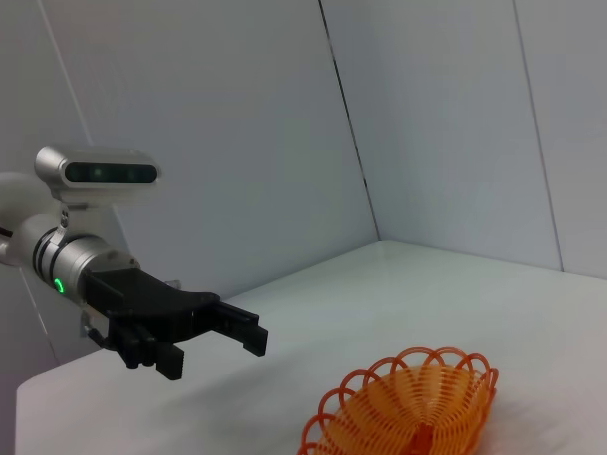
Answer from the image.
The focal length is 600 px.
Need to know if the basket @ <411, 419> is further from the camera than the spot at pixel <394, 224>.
no
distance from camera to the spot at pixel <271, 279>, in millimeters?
1014 mm
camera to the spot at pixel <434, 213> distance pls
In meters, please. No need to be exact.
0.90 m
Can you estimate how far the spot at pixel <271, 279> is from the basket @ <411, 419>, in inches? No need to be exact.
22 in
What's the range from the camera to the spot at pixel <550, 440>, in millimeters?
424 mm
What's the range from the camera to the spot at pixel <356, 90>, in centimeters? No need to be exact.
99 cm
